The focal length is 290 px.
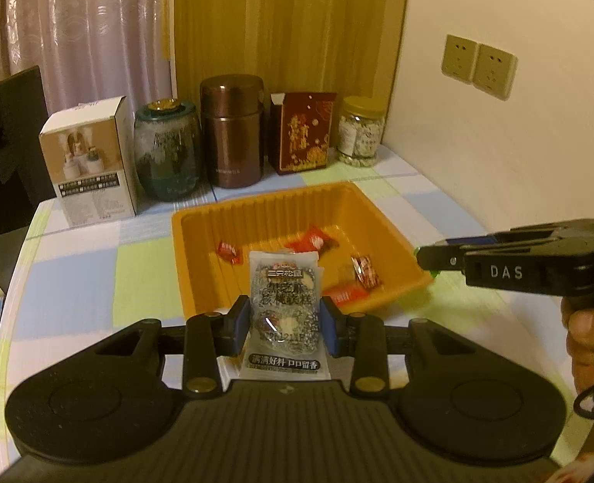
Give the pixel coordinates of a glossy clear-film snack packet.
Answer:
(284, 297)

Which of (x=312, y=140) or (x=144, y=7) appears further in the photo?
(x=144, y=7)

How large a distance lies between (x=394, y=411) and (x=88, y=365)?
76mm

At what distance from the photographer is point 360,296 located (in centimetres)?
29.9

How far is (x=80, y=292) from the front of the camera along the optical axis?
30.6cm

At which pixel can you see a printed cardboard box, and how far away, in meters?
(88,162), 0.332 meters

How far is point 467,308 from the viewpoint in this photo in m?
0.35

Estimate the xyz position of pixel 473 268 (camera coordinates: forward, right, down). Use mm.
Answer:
(145, 104, 17)

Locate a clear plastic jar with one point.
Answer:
(361, 133)

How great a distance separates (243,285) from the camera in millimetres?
357

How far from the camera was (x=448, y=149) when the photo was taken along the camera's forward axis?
0.53 metres

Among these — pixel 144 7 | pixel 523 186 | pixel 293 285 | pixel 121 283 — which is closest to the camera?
pixel 293 285

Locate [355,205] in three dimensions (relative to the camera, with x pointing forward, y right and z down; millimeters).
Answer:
(414, 86, -52)

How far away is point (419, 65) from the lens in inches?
20.42

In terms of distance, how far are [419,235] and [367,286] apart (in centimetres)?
17.1

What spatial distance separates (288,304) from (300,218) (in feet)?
0.93

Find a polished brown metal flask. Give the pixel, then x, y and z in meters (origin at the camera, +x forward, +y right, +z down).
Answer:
(232, 131), at (0.441, -0.105, -0.181)

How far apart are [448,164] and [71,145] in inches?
27.40

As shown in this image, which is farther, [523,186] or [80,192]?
[523,186]

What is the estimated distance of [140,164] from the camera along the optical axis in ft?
1.35

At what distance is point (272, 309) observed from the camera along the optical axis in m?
0.15
